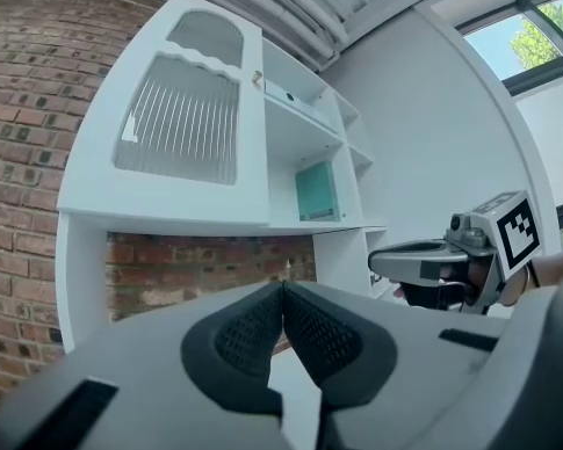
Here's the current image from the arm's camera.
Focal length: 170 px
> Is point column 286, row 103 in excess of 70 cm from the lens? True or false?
false
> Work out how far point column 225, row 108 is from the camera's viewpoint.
28.4 cm
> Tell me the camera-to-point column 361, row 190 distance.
90.4 cm
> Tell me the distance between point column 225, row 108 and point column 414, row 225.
106.5 cm
